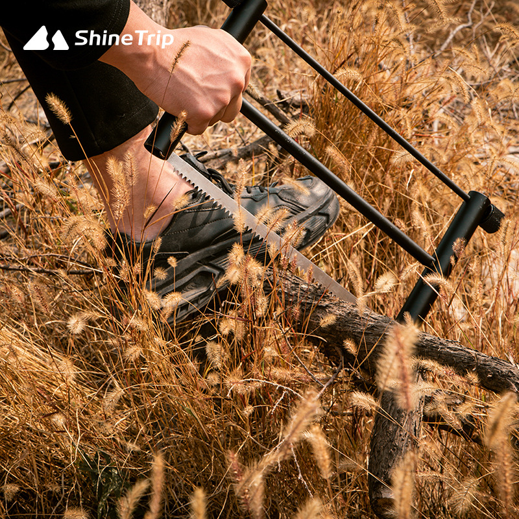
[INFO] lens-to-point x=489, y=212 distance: 93.5 centimetres
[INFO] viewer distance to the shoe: 91.3 centimetres
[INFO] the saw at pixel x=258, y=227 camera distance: 88.5 centimetres
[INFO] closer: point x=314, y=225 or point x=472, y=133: Point x=314, y=225
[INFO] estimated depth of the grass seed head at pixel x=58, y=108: 80.0 centimetres
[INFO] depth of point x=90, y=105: 84.2 centimetres
